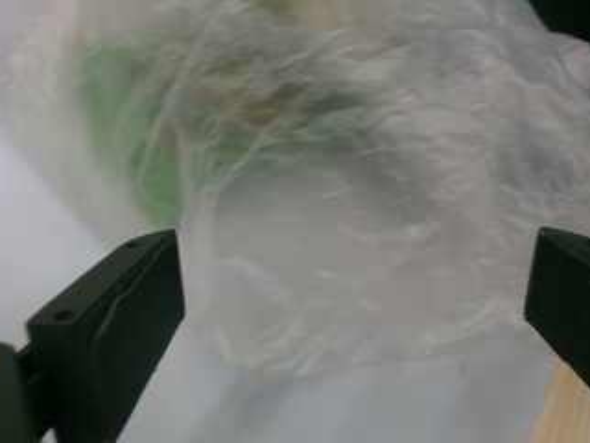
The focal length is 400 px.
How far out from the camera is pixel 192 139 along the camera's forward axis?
190 millimetres

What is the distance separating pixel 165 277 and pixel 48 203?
0.445 feet

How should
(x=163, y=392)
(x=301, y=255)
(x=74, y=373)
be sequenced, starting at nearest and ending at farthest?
1. (x=74, y=373)
2. (x=163, y=392)
3. (x=301, y=255)

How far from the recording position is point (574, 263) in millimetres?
76

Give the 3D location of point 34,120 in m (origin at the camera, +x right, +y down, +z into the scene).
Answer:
(-0.131, -0.051, 0.208)

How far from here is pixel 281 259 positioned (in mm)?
182

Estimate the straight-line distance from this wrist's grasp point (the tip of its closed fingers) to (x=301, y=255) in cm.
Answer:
7.1

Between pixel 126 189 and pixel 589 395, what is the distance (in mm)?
247

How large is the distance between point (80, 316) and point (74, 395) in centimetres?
1.2

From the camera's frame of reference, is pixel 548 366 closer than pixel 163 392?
No

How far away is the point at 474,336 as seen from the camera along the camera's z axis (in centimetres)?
17.8

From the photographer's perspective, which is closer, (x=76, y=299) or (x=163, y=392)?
(x=76, y=299)

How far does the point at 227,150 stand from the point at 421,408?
14.5cm

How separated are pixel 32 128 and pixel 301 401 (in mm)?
186

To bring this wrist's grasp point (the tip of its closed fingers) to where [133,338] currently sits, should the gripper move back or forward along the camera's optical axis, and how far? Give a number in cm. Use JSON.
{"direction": "back", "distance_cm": 3.6}

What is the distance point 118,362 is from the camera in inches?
2.84

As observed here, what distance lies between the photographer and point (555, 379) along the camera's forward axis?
18.8 cm

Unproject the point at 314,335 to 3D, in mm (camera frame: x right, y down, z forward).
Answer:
(9, 50, 177)

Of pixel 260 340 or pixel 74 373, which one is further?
pixel 260 340

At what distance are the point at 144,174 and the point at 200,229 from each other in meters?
0.039

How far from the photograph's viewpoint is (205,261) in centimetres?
18.1

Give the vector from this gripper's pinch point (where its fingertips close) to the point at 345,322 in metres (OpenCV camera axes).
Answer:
(0.007, 0.037, 0.065)

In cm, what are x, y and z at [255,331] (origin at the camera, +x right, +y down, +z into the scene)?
(-1.7, 4.8, 17.5)

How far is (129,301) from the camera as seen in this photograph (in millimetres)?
75

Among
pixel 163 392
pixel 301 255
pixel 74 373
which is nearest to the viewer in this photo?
pixel 74 373

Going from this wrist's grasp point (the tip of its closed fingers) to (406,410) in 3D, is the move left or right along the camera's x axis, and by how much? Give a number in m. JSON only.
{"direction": "right", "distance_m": 0.033}

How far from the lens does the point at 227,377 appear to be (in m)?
0.166
